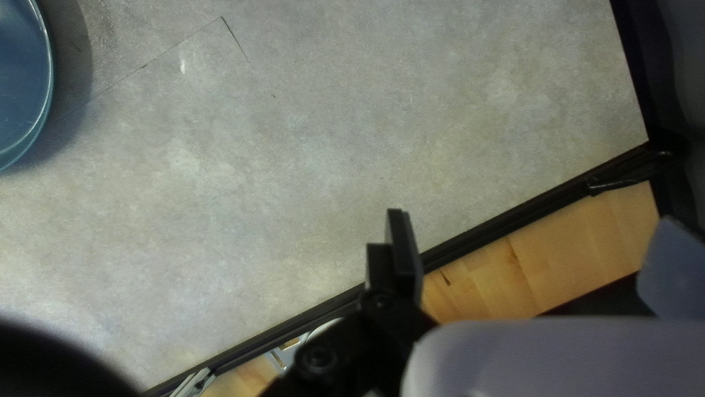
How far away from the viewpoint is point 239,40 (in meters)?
0.374

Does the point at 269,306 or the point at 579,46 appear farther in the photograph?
the point at 269,306

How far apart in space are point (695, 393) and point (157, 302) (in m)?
0.492

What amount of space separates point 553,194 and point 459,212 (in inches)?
3.81

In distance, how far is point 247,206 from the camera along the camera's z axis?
0.435 meters

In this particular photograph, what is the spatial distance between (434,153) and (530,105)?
100 mm

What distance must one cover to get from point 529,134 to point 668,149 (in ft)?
0.416

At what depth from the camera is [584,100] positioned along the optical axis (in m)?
0.421

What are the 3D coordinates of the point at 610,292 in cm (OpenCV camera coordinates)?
(29.3, 10.7, 50.5)

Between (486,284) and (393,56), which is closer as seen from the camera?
(393,56)

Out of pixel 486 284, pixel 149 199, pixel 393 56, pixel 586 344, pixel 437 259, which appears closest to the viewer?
pixel 586 344

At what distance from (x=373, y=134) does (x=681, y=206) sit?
32.5 cm

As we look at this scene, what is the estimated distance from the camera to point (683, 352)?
0.241ft

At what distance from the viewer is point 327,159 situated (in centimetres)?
42.3

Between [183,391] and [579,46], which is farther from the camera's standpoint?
[183,391]

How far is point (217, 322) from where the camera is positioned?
0.488 meters

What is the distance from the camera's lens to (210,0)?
1.182 ft

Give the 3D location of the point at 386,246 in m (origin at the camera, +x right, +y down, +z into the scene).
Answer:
(0.010, 0.015, 0.134)

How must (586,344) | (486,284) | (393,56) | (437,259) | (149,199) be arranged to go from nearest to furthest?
(586,344) < (393,56) < (149,199) < (437,259) < (486,284)

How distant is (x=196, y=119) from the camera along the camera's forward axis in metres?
0.397

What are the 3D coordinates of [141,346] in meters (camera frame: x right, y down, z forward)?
(-0.245, 0.171, 0.492)

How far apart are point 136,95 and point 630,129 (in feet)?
1.553

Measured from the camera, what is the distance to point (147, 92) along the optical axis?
0.384m
